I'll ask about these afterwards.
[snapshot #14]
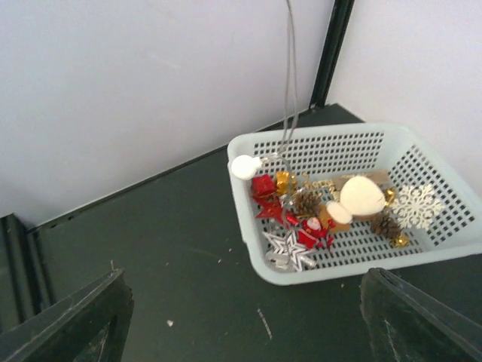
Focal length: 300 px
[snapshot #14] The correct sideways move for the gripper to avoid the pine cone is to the left.
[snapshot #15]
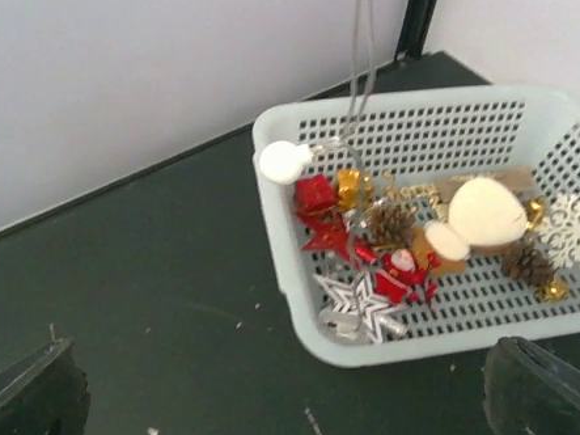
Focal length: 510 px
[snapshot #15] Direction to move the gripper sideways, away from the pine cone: left.
